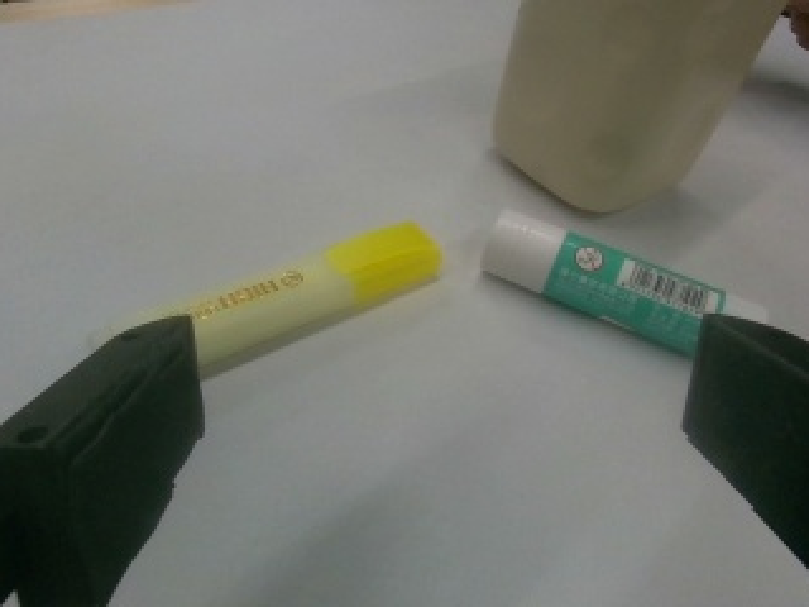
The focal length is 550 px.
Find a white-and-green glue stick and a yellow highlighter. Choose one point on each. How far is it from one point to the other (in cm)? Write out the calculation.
White-and-green glue stick: at (608, 276), depth: about 19.2 cm
Yellow highlighter: at (284, 297), depth: about 18.2 cm
Difference across the image: about 11.2 cm
Depth difference = 19.2 - 18.2 = 1.0 cm
Straight-line distance = sqrt(difference across the image^2 + depth difference^2) = sqrt(11.2^2 + 1.0^2) = 11.2 cm
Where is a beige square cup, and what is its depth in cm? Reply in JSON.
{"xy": [613, 102], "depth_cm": 20.9}
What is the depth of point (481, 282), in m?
0.215
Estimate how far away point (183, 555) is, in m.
0.136
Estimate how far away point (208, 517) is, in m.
0.143
